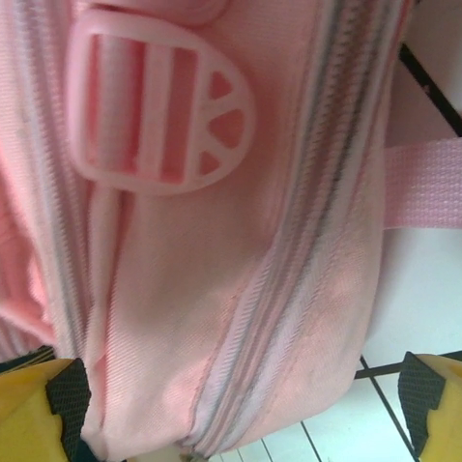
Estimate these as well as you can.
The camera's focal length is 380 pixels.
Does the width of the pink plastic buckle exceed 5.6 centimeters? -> No
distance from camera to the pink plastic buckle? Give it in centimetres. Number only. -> 8.0
